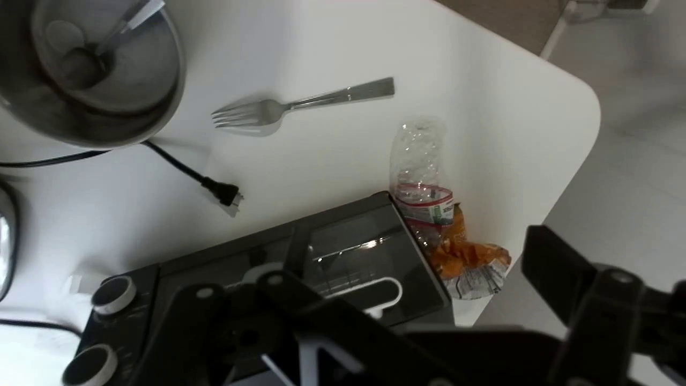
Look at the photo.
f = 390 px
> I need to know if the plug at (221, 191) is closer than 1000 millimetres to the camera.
Yep
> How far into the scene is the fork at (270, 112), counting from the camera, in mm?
About 440 millimetres
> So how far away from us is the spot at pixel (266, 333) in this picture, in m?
About 0.115 metres
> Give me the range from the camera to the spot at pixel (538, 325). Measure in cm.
About 106.0 centimetres
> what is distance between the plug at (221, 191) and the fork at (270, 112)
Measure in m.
About 0.111 metres
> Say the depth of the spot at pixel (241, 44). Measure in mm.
About 410 millimetres
